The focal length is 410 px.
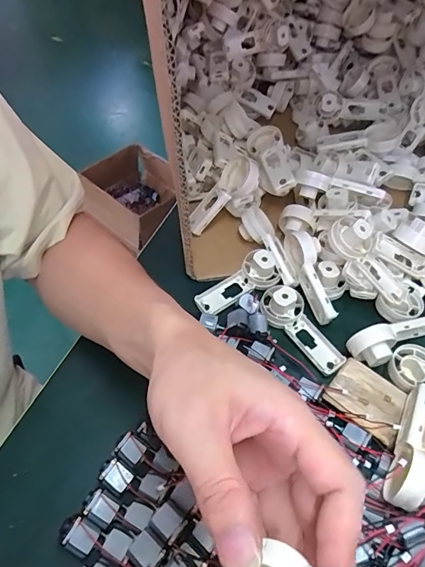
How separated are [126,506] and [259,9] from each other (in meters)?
0.578

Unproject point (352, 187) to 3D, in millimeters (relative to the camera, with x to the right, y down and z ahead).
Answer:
(142, -98, 412)

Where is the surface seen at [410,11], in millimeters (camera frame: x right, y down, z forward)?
(255, -349, 522)

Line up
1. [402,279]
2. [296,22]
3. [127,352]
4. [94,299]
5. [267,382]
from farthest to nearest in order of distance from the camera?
[296,22], [402,279], [94,299], [127,352], [267,382]

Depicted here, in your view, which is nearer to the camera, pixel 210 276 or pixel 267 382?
pixel 267 382

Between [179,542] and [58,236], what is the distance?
0.805 ft

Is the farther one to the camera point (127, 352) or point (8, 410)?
point (8, 410)

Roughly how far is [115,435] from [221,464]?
18.0cm

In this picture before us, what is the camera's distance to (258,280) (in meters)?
0.397

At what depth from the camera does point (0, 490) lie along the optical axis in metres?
0.304

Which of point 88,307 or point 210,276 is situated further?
point 210,276

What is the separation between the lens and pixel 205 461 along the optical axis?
172 mm

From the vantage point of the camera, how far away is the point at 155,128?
2.294m

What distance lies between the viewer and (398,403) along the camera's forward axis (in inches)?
12.70

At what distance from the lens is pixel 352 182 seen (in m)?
0.415

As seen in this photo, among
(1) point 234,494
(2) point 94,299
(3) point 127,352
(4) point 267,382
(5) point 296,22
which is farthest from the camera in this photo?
(5) point 296,22

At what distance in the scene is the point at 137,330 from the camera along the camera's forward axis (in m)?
0.256

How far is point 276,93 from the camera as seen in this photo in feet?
1.876

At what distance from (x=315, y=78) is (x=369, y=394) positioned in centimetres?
42.7

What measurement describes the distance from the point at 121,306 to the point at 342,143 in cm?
34.1

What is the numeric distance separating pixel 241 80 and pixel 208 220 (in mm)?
221

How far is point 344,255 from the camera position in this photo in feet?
1.214

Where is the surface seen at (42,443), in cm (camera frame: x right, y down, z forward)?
(-13.6, 12.8, 32.8)
